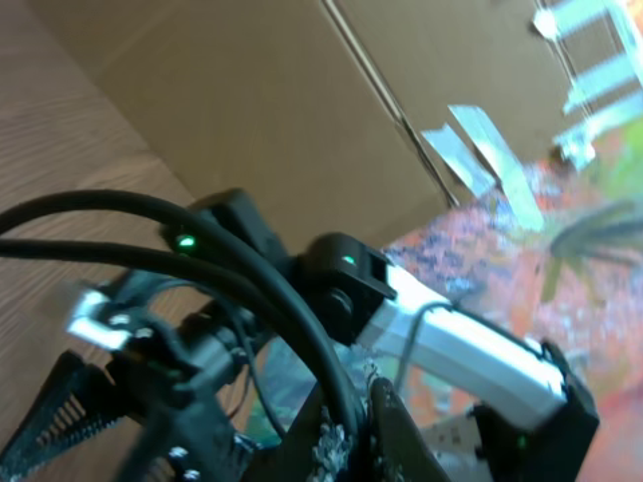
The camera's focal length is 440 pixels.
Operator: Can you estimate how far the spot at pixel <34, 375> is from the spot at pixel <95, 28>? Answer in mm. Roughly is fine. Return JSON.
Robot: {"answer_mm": 621}
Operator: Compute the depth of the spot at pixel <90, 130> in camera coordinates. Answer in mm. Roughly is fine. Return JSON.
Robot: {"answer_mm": 760}
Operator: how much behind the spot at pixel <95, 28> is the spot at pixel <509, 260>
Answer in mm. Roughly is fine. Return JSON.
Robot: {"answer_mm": 129}
